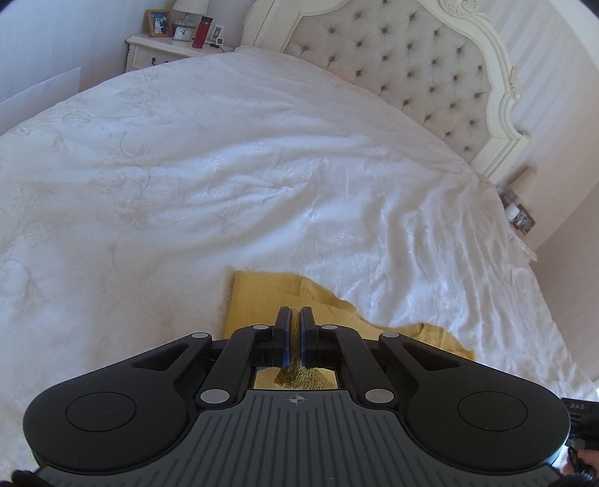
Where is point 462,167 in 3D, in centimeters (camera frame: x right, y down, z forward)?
(77.8, -39.5, 110.6)

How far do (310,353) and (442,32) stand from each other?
1.604 meters

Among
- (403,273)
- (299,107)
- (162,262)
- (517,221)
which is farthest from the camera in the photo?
(517,221)

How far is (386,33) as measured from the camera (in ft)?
3.385

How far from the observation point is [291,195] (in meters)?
0.459

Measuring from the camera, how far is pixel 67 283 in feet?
0.702

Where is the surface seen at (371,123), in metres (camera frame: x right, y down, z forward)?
(0.266, -0.452, 0.895)

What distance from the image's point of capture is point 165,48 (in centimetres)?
94.8

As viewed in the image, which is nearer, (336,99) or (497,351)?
(497,351)

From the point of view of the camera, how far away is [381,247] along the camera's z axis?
485 millimetres

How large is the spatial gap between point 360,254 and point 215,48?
137.3 centimetres

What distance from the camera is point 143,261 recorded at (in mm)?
275

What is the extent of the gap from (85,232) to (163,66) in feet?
1.745

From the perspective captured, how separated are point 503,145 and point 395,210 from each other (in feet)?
4.399

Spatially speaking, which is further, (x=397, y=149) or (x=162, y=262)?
(x=397, y=149)

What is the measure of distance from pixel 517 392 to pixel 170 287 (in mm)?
296

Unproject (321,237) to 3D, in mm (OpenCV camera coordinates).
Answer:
(37, -21, 427)

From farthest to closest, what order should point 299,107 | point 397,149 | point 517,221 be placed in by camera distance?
1. point 517,221
2. point 397,149
3. point 299,107

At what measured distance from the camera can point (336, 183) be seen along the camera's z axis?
554 mm

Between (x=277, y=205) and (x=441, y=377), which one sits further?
(x=277, y=205)

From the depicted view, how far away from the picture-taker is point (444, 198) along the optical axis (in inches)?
32.06

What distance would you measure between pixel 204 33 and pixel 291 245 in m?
1.319

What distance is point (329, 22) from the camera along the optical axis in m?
1.054
